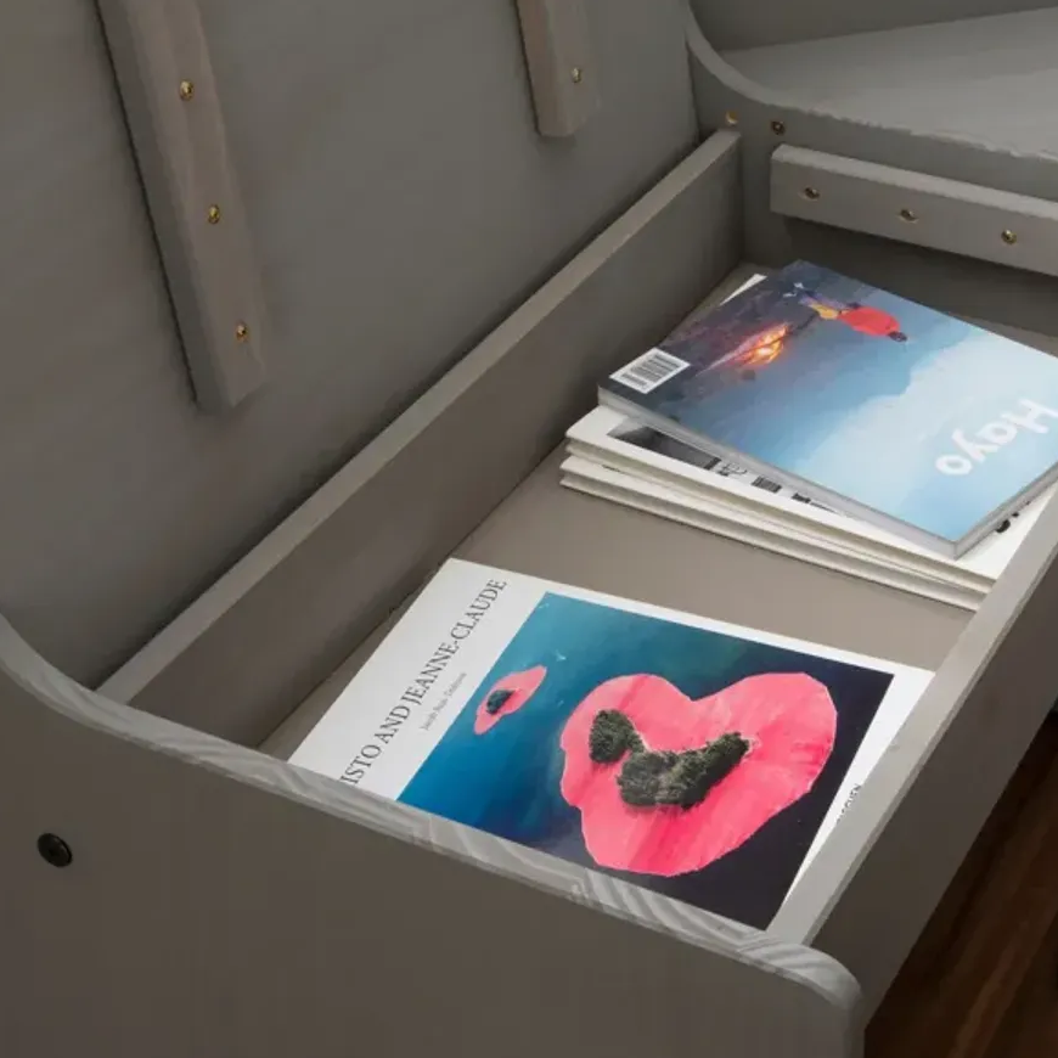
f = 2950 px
[INFO] the book with pink heart cover near 617,736 length estimate: 0.25 meters
[INFO] depth at the book with pink heart cover near 617,736: 1.39 meters
